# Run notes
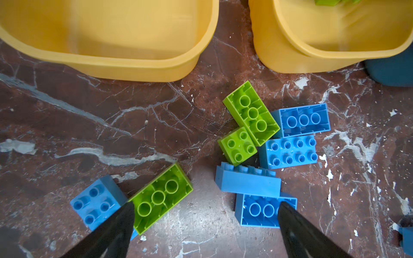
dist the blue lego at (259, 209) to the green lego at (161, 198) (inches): 4.1
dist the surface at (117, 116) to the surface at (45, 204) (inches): 4.3
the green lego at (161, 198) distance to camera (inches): 5.8
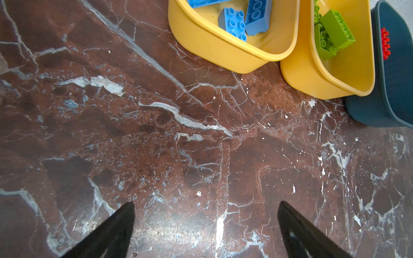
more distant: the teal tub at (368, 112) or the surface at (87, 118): teal tub at (368, 112)
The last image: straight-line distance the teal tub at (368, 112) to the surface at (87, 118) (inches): 18.2
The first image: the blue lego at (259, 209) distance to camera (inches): 6.2
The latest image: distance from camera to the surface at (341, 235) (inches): 10.7
